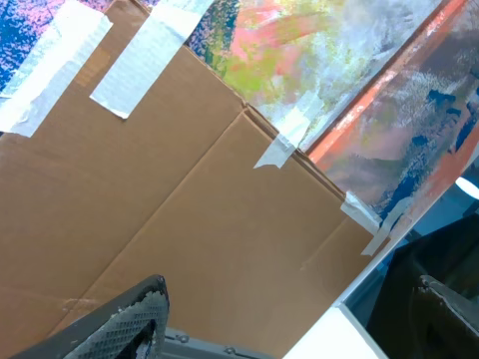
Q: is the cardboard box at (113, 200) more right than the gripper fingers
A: No
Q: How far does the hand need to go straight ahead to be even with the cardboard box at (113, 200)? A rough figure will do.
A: 33 centimetres
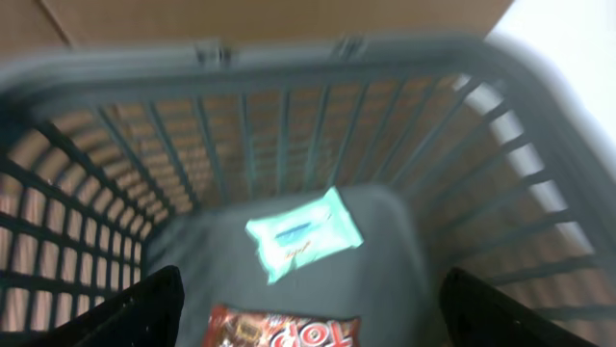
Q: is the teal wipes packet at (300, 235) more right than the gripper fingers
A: No
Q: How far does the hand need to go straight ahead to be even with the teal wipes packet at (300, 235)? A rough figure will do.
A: 25 centimetres
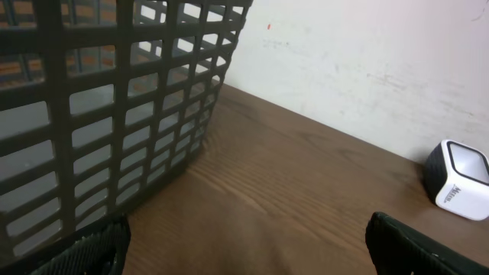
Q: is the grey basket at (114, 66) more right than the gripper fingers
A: No
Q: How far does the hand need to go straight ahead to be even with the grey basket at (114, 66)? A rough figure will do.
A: 7 centimetres
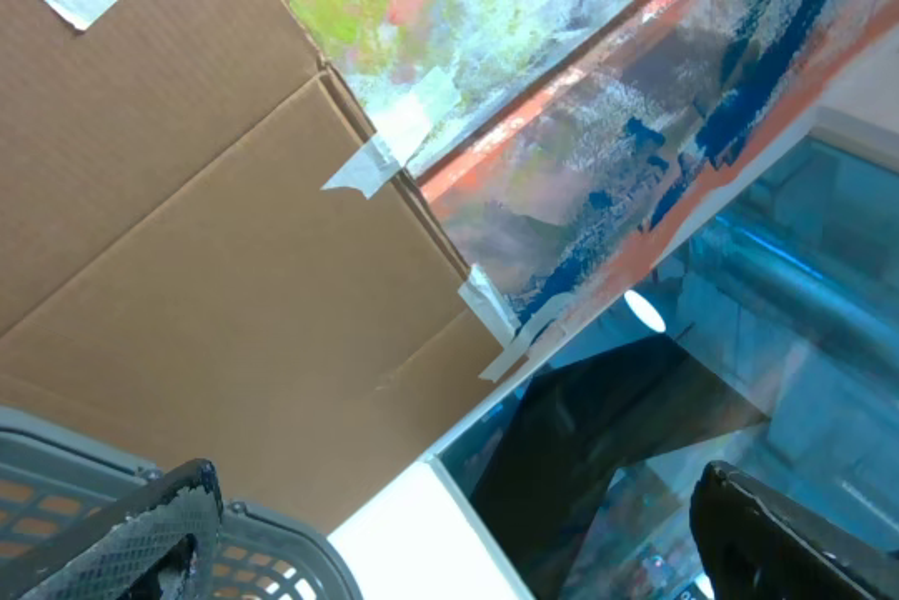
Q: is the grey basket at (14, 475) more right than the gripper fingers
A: No
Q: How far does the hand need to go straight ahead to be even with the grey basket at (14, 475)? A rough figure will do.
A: 20 centimetres
